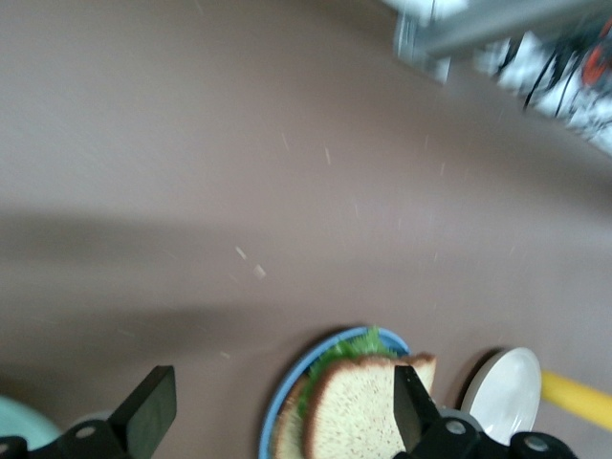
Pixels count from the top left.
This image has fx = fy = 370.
Which is the far one, the spot at pixel (155, 133) or the spot at pixel (402, 88)?
[A] the spot at pixel (402, 88) [B] the spot at pixel (155, 133)
A

camera to the spot at pixel (496, 200) distance pls
[A] 22.5 cm [B] 205.2 cm [C] 98.2 cm [D] 47.0 cm
D

How far is the spot at pixel (444, 377) from where the picture was taken?
[A] 46.6 cm [B] 90.3 cm
A

I want the one farther from the camera, the spot at pixel (359, 295) or the spot at pixel (163, 214).
[A] the spot at pixel (163, 214) [B] the spot at pixel (359, 295)
B

Along the viewing direction, how far away is the spot at pixel (269, 432)?
[A] 118.2 cm [B] 30.7 cm [C] 60.2 cm
B

Between the spot at pixel (359, 295) and the spot at pixel (496, 200), what's the distance?
[A] 24.1 cm [B] 52.8 cm [C] 115.9 cm
A

